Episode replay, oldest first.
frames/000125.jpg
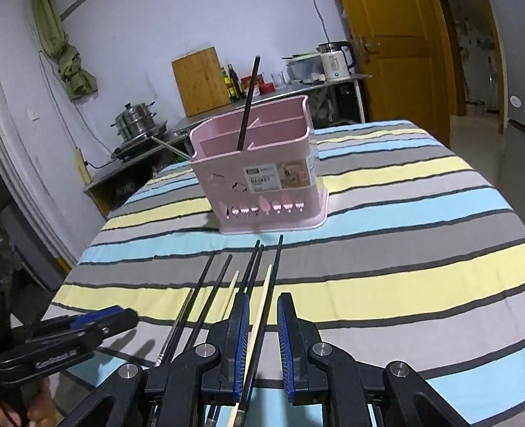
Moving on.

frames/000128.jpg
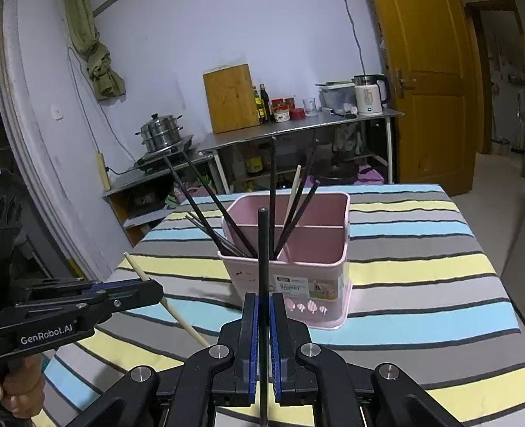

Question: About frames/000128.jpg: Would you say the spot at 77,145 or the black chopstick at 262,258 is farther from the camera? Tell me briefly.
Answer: It would be the spot at 77,145.

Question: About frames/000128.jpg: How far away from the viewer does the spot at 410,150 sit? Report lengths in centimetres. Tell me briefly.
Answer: Maybe 144 centimetres.

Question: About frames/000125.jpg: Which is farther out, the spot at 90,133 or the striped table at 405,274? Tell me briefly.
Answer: The spot at 90,133 is deeper.

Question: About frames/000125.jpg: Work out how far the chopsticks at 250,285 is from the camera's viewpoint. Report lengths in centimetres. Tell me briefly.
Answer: 25 centimetres or so.

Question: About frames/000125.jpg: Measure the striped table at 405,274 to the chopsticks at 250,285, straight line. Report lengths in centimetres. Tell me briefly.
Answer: That's roughly 15 centimetres.

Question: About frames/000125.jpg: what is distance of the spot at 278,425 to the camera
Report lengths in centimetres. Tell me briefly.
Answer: About 13 centimetres from the camera.

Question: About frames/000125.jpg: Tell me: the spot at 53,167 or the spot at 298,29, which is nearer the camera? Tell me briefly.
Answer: The spot at 53,167 is closest.

